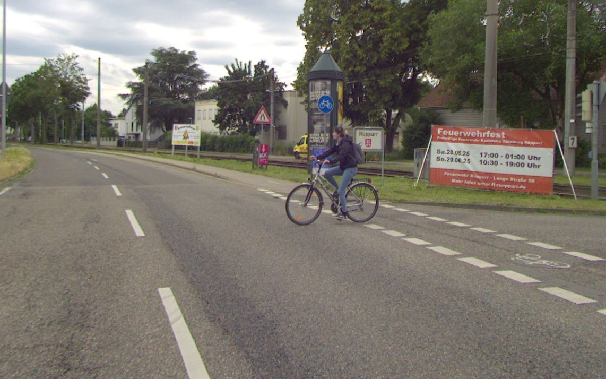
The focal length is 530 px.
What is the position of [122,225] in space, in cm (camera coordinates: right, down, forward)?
(-309, 58, 895)

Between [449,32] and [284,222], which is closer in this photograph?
[284,222]

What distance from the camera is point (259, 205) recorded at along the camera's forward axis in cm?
1183

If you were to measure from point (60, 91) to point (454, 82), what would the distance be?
2115 inches

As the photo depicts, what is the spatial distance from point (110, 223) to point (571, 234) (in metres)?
7.63

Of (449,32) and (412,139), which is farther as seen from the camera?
(412,139)

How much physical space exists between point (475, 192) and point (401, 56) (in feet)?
131

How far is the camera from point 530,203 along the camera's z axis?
12.6 m

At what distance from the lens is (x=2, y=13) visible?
24643 mm

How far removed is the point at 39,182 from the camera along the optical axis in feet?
55.6

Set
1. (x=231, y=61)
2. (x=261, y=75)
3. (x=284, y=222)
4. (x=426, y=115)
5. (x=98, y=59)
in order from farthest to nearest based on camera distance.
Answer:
(x=231, y=61) → (x=98, y=59) → (x=261, y=75) → (x=426, y=115) → (x=284, y=222)

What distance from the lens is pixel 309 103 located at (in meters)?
22.8

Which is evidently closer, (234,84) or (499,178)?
(499,178)

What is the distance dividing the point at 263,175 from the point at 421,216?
1076 centimetres

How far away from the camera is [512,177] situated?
51.2ft

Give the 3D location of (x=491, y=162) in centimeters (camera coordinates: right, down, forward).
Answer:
(554, -80, 1577)

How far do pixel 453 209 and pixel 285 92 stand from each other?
5818cm

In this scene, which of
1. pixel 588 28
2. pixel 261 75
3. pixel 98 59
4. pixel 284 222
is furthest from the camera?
pixel 98 59

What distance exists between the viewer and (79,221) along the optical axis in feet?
30.4

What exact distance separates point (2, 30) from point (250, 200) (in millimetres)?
19538

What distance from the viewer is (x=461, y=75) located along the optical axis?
39.6m

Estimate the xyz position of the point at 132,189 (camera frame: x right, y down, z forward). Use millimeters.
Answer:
(-4953, -9, 15108)

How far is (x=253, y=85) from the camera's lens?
66144mm
